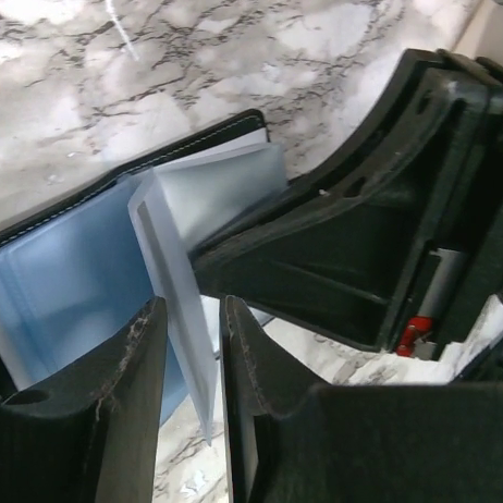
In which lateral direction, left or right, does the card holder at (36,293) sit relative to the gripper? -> left
